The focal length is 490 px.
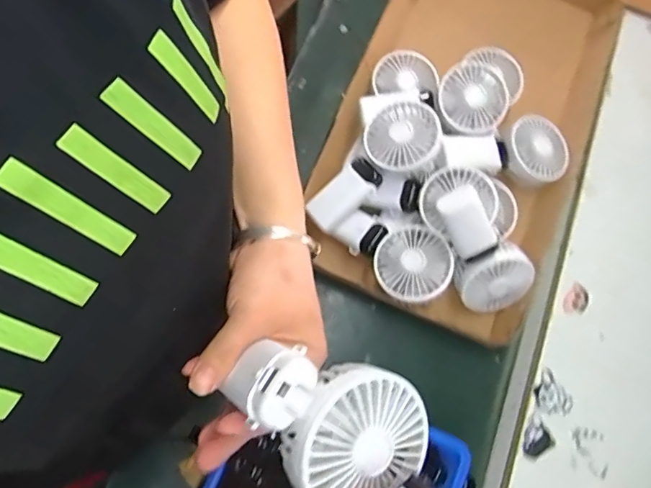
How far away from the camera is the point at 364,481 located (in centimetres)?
27.8

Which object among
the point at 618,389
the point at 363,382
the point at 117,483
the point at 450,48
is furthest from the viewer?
the point at 450,48

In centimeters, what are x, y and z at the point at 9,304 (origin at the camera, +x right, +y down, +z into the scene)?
(-12.2, 2.4, 18.9)

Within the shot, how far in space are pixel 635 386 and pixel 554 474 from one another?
0.475 ft

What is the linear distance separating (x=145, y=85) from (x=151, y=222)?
0.060m

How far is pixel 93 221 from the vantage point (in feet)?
0.683

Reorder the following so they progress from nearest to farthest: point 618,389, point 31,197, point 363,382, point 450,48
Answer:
point 31,197 → point 363,382 → point 618,389 → point 450,48

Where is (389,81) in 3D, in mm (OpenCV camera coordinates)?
(85, -215, 647)

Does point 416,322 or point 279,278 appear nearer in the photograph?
point 279,278

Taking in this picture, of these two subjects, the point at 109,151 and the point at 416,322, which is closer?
the point at 109,151

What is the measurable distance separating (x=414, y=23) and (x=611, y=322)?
20.07 inches

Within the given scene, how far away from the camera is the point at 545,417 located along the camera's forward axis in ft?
1.887

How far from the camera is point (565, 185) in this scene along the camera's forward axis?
649 mm

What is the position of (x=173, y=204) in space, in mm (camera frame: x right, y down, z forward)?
(-72, -19, 232)

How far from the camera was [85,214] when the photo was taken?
0.674ft

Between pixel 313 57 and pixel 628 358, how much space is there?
22.97 inches

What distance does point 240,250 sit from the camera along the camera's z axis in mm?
328

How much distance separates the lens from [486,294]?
0.580 meters

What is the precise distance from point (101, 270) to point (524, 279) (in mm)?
480

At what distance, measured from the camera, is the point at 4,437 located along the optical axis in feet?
0.665

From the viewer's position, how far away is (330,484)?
26.9 cm

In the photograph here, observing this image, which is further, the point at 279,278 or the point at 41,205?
the point at 279,278
